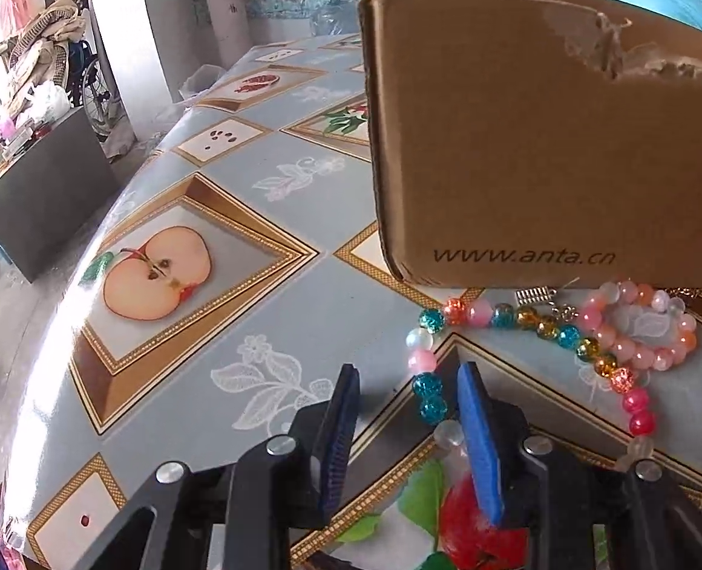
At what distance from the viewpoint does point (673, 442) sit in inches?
3.53

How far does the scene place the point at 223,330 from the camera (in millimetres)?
154

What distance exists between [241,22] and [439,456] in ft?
6.91

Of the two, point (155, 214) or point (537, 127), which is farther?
point (155, 214)

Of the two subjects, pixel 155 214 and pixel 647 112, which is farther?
pixel 155 214

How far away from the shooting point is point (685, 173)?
8.5cm

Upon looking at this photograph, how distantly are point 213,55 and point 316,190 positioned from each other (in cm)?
202.6

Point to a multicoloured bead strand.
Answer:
[433, 395]

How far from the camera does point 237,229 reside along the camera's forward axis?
0.20m

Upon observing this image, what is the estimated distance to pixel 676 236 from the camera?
10.6 centimetres

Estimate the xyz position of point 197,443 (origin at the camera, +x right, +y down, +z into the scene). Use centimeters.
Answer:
(-5.9, 5.8, 12.1)

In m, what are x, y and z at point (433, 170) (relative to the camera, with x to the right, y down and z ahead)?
(0.024, -0.035, 0.108)

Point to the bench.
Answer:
[257, 268]

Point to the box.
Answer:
(584,153)

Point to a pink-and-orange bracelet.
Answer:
(645,329)

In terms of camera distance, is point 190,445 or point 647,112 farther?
point 190,445

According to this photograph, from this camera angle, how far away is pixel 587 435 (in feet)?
0.34

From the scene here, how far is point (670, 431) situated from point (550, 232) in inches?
3.65

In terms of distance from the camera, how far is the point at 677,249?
0.11 metres

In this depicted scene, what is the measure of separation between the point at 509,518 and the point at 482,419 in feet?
0.09

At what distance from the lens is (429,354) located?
0.13m
